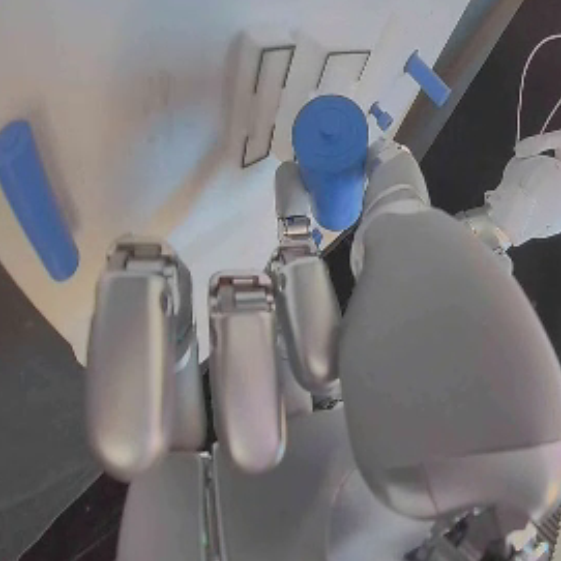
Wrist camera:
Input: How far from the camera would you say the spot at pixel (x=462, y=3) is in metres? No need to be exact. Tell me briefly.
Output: 0.18 m or so.
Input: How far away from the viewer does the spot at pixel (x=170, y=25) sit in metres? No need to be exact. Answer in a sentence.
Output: I'd say 0.08 m.
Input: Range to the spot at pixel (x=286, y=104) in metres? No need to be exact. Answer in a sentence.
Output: Its depth is about 0.13 m.
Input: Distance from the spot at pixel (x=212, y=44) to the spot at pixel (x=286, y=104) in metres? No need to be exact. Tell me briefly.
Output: 0.05 m or so.
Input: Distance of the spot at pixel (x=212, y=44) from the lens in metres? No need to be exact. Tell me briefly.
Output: 0.09 m.
